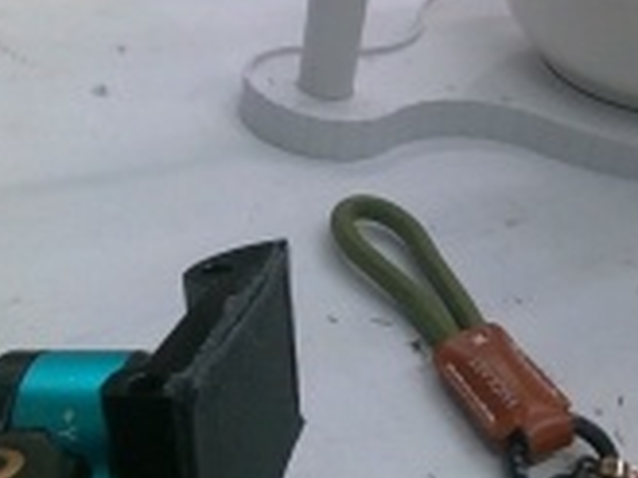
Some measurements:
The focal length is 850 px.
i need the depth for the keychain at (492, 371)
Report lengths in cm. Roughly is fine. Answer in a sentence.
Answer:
Measured from the camera, the keychain at (492, 371) is 21 cm away.
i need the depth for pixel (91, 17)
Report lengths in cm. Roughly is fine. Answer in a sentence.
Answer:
Measured from the camera, pixel (91, 17) is 36 cm away.
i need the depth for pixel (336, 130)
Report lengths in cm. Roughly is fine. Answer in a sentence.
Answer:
Measured from the camera, pixel (336, 130) is 30 cm away.
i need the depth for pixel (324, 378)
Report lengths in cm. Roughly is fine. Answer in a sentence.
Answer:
Measured from the camera, pixel (324, 378) is 22 cm away.
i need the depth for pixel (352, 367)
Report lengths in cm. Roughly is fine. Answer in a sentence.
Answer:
Measured from the camera, pixel (352, 367) is 22 cm away.
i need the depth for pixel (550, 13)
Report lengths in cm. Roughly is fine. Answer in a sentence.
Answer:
Measured from the camera, pixel (550, 13) is 32 cm away.
